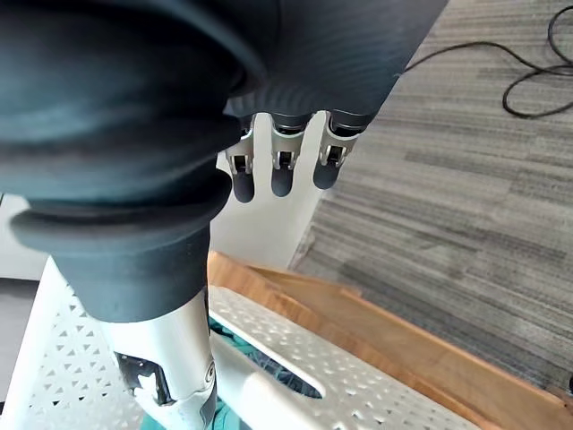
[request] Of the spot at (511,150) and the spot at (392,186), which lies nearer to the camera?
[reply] The spot at (511,150).
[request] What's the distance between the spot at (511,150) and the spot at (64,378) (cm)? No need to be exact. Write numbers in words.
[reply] Seventy-one centimetres.
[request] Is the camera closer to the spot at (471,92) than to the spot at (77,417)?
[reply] No.
